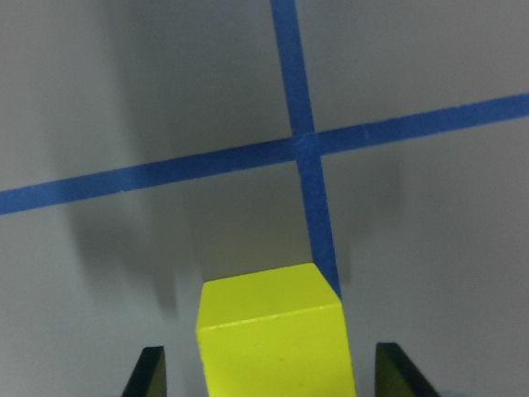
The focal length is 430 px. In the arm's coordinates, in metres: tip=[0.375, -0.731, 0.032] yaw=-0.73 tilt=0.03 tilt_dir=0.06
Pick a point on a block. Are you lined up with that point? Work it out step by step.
Block: at (273, 338)
Spot straight below the gripper: (268, 361)
Error right in the image ≈ 0.001 m
Error up in the image ≈ 0.016 m
Image right, in the arm's axes = (cos(yaw), sin(yaw)) = (cos(-0.73), sin(-0.73)) = (0.745, -0.667)
Image up, in the arm's axes = (-sin(yaw), cos(yaw)) = (0.667, 0.745)
Move = error right * image right + error up * image up = 0.001 * (0.745, -0.667) + 0.016 * (0.667, 0.745) = (0.011, 0.011) m
New position = tip + move = (0.375, -0.731) + (0.011, 0.011) = (0.386, -0.720) m
Length of the move = sqrt(0.011^2 + 0.011^2) = 0.016 m
Lined up (within 0.02 m)? 0.016 < 0.02, so yes
